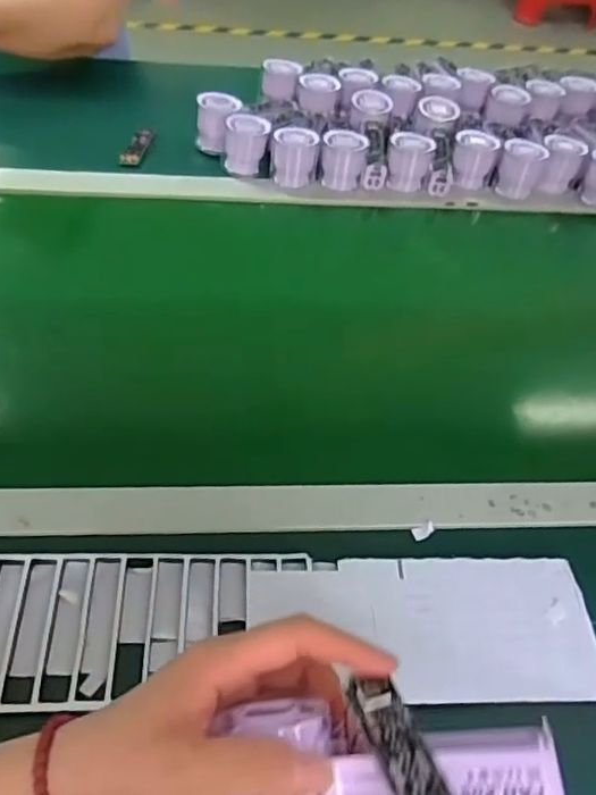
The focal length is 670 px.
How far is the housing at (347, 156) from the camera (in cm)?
83.3
